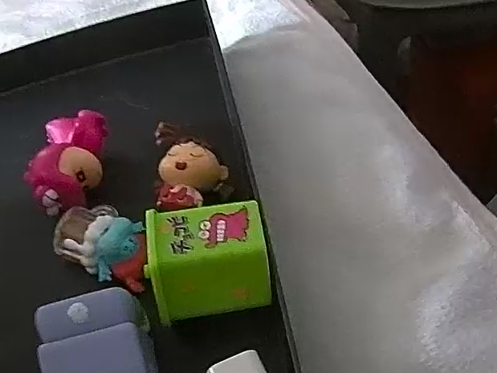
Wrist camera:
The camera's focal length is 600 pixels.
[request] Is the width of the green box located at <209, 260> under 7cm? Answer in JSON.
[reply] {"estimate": true}
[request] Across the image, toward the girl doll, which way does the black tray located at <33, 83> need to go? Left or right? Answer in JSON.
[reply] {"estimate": "right"}
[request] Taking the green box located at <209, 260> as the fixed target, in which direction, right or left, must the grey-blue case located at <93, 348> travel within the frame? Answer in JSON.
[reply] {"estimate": "right"}
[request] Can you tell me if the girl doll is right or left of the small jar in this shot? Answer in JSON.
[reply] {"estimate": "right"}
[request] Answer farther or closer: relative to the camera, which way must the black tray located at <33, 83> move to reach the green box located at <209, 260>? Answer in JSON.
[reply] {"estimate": "closer"}
